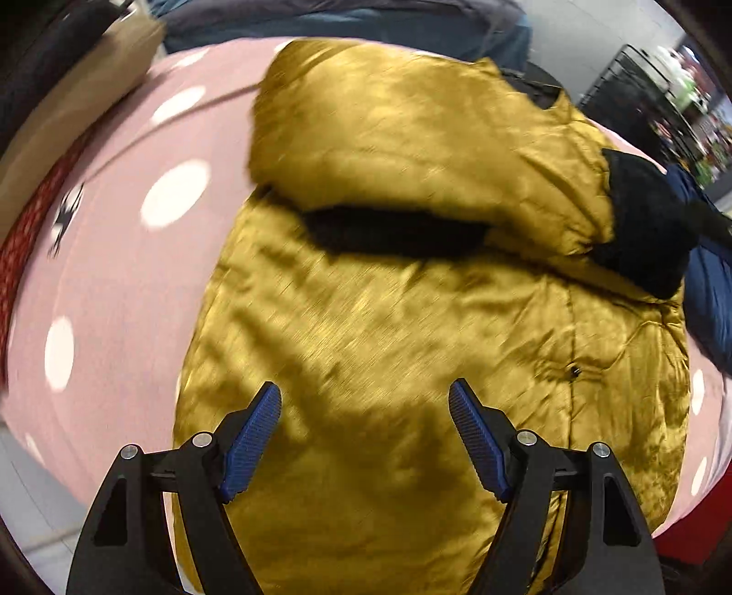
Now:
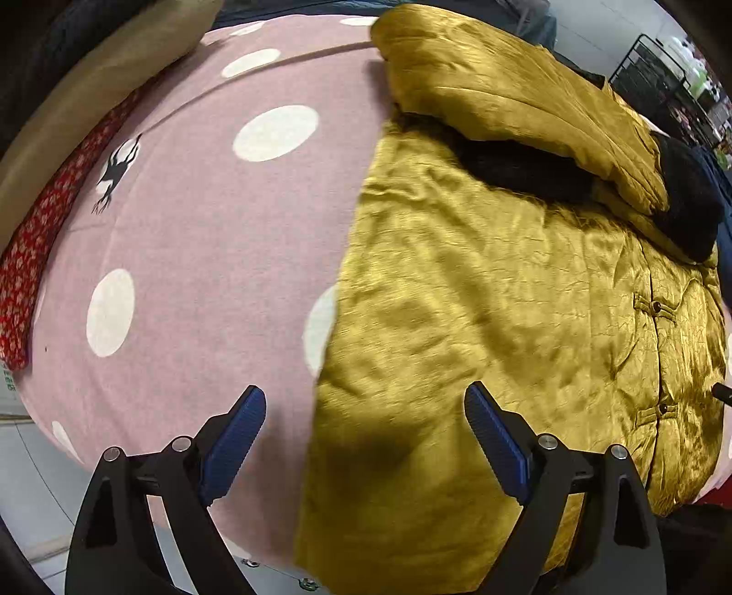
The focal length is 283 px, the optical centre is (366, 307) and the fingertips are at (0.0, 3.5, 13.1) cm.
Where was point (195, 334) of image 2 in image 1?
[110, 381]
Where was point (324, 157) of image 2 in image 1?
[205, 223]
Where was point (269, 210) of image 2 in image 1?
[158, 277]
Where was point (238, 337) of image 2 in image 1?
[135, 388]
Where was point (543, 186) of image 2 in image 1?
[407, 245]
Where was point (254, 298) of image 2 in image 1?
[144, 358]
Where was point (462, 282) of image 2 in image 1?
[283, 365]
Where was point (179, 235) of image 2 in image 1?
[101, 291]
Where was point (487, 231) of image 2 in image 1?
[316, 312]
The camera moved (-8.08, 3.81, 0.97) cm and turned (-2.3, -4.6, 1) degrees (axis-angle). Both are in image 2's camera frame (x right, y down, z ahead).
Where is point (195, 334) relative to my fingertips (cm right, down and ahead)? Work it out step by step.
Match in image 1: (110, 381)
Lens distortion: too large to triangulate
Depth by eye ≈ 15.7 cm
Right of the camera ≈ -11.0 cm
Down from the camera ≈ 1.7 cm
From the fingertips = (right, down, depth) - fingertips = (-11.0, 1.7, 15.7) - (0.0, 3.5, 13.1) = (-11.0, -1.8, 2.6) cm
Would the fingertips close on that exact spot? no
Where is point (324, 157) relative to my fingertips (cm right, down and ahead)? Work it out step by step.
Match in image 1: (205, 223)
Lens distortion: too large to triangulate
Depth by eye ≈ 17.8 cm
Right of the camera ≈ -3.0 cm
Down from the camera ≈ -10.7 cm
From the fingertips = (right, down, depth) - fingertips = (-3.0, -10.7, 17.8) - (0.0, 3.5, 13.1) = (-3.0, -14.2, 4.7) cm
Would the fingertips close on that exact spot? no
